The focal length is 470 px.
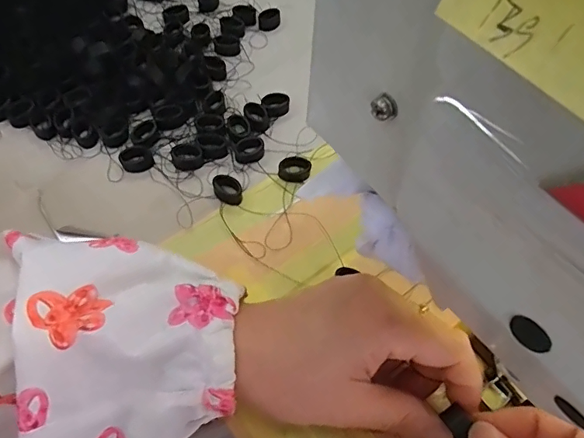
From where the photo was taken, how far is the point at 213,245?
0.932 feet

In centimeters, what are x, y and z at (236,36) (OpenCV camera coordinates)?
(-4.5, -14.7, 38.1)

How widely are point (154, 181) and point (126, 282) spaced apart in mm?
108

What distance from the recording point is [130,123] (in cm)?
32.2

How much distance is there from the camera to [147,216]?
289mm

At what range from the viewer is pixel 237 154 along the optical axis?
31.5cm

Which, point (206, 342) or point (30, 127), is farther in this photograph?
point (30, 127)

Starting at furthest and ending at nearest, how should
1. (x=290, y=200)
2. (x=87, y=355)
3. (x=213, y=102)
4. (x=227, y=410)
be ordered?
(x=213, y=102) > (x=290, y=200) > (x=227, y=410) > (x=87, y=355)

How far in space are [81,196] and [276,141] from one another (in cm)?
13.1

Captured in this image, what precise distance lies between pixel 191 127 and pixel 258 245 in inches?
3.96

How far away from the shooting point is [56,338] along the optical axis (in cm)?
18.0

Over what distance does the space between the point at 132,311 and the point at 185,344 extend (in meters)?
0.027

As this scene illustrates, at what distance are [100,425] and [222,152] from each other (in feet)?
0.593

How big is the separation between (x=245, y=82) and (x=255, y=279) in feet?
0.525

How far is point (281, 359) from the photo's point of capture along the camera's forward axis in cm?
20.1

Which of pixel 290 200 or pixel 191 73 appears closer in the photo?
pixel 290 200

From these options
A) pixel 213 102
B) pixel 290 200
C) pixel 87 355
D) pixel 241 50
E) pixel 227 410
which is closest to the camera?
pixel 87 355

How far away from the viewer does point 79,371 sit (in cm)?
18.1

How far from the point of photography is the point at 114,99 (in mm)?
335

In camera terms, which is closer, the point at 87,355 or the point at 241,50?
the point at 87,355

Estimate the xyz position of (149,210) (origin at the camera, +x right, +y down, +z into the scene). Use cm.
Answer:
(-8.8, -0.5, 29.1)

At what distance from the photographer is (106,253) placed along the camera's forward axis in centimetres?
21.0

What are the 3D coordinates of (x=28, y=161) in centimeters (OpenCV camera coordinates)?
(-17.3, -3.8, 31.1)
